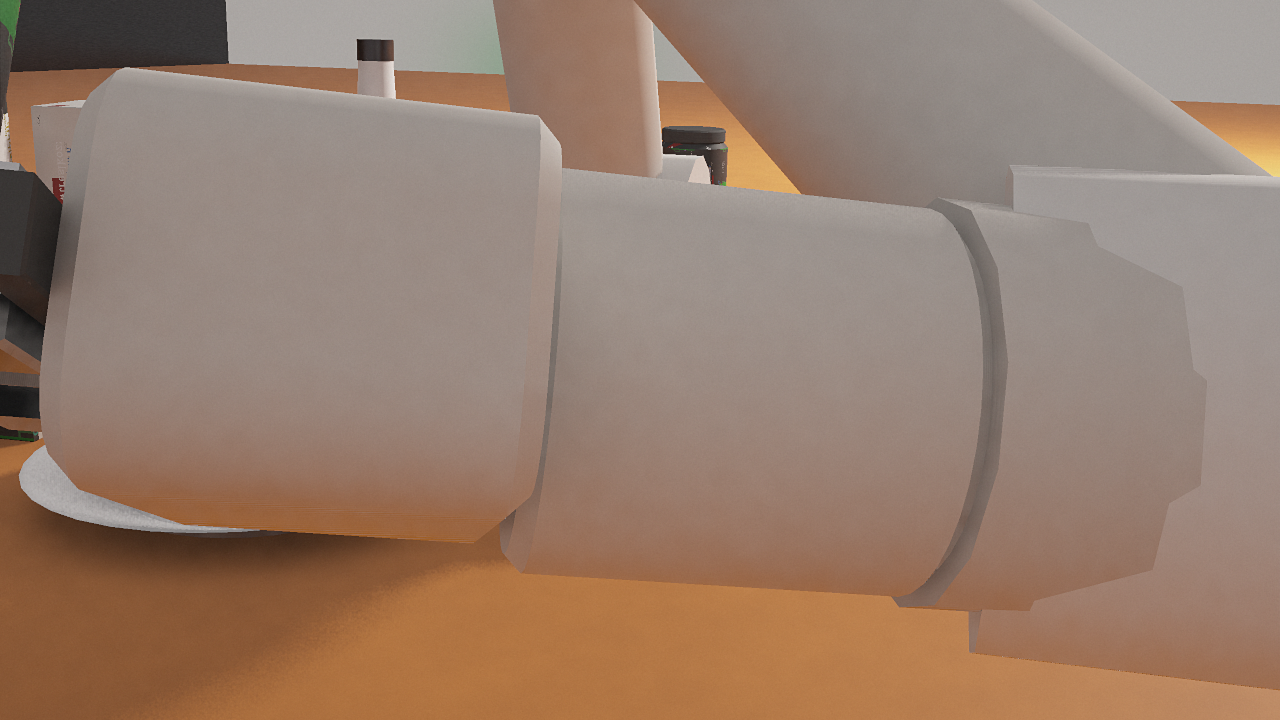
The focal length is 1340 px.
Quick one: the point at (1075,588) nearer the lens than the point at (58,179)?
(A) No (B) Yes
B

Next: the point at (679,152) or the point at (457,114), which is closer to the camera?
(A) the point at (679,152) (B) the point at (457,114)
B

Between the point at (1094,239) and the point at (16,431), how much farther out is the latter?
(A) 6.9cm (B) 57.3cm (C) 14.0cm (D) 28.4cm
B

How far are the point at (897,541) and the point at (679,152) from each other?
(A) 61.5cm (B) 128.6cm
B

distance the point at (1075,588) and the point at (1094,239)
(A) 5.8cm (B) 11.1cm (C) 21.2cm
A

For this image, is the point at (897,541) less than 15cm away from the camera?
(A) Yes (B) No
B

